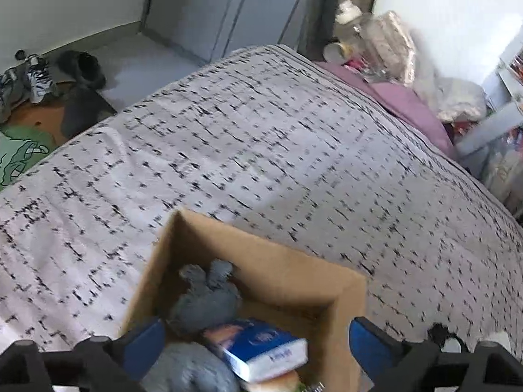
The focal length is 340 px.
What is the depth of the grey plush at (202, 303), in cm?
26.7
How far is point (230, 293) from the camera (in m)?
0.28
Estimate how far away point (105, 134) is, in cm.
36.8
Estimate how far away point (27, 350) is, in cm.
7.7
